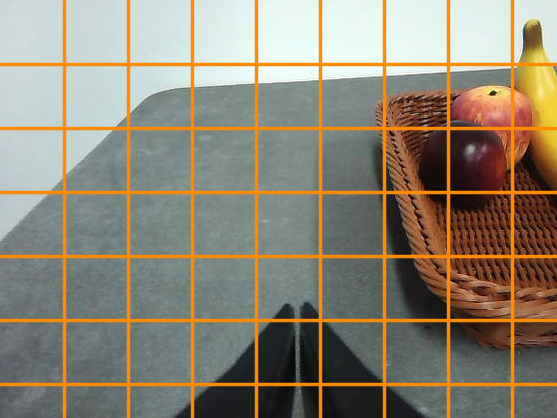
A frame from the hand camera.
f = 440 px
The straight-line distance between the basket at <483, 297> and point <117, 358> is 207mm.
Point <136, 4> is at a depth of 663mm.
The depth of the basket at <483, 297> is 200mm.
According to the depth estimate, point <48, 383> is 255mm from the camera.
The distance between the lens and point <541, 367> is 230mm.
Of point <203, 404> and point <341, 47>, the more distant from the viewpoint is point <341, 47>.
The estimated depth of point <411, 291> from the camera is 286mm.
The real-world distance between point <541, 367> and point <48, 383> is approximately 272mm.
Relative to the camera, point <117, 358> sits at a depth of 266mm.
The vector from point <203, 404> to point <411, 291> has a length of 234mm.
